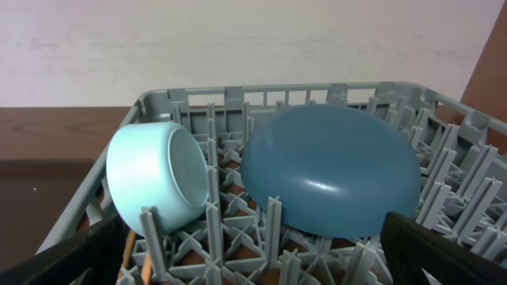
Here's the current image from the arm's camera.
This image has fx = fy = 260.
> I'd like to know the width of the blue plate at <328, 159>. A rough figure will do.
7 in
